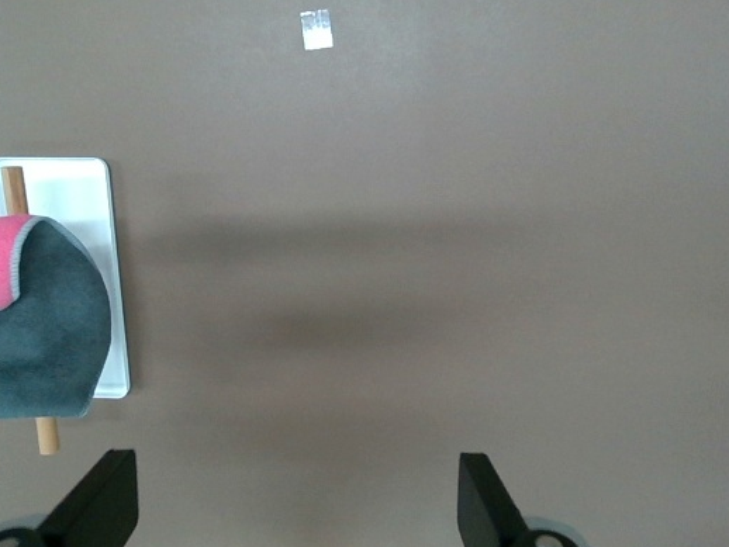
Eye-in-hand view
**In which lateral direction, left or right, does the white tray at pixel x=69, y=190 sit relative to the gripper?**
left

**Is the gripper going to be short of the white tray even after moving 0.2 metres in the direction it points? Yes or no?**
Yes.

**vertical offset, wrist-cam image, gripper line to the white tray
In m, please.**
up 0.093

